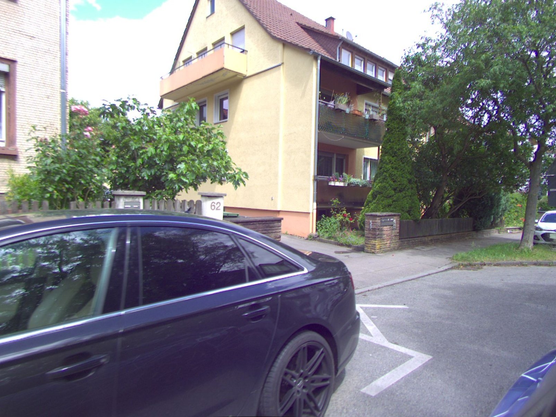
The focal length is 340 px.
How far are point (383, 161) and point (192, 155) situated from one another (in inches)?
281

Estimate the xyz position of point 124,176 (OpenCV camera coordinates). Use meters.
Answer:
(-4.66, -0.95, 10.15)

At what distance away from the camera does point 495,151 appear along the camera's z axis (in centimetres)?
1432

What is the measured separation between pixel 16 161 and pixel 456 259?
1082 centimetres

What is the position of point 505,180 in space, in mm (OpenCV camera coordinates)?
(9349, -1126, 14836)

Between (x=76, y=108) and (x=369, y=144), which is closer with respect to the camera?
(x=76, y=108)

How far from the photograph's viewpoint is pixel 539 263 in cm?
960

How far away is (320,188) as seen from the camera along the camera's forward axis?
13.1 meters

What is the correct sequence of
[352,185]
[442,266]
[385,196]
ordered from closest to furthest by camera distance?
1. [442,266]
2. [385,196]
3. [352,185]

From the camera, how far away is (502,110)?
11.2 m

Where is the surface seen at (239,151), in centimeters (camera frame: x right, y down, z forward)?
(-177, -253, 1570)

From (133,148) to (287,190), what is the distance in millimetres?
6386

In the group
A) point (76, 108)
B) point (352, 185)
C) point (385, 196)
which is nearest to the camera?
point (76, 108)

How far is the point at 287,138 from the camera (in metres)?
13.7

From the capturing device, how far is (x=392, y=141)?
41.4ft

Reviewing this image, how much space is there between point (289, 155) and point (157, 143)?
19.0ft

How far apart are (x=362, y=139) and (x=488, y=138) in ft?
16.4

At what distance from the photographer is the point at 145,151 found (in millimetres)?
9724

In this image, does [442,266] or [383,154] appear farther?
[383,154]

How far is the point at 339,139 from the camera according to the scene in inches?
596

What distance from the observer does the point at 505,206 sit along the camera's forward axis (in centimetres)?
1856

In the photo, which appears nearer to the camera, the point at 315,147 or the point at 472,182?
the point at 315,147

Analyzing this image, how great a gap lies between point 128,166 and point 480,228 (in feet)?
51.0
